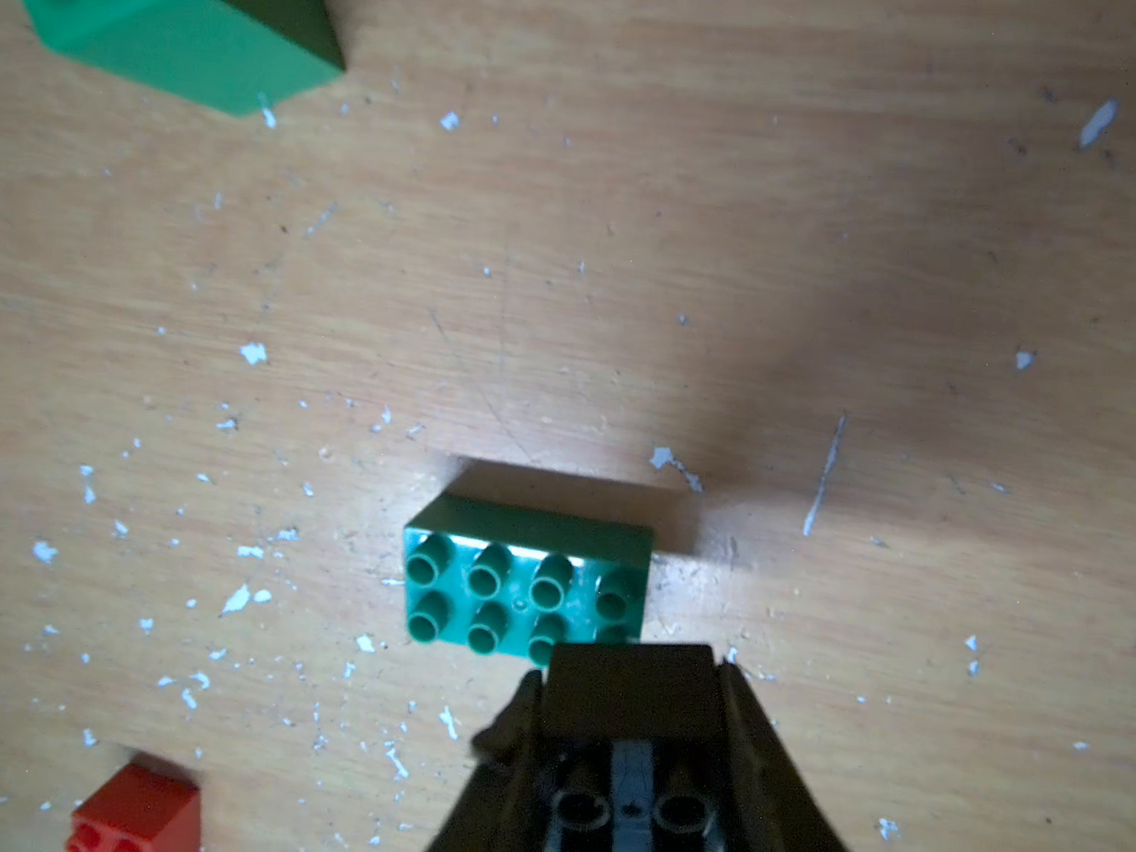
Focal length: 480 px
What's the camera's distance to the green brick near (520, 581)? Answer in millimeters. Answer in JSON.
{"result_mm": 118}
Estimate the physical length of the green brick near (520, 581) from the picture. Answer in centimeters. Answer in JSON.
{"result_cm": 5.9}
